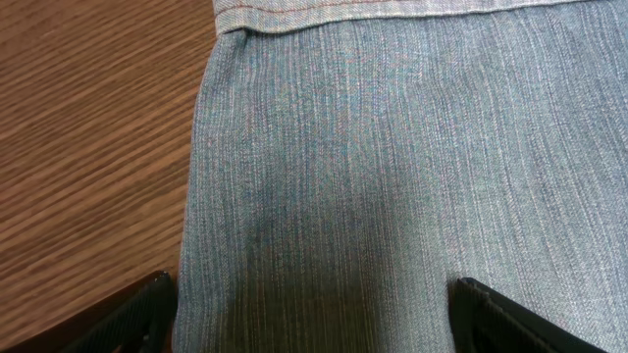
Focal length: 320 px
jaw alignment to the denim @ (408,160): 3 cm to the right, 3 cm up
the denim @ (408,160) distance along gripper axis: 3 cm
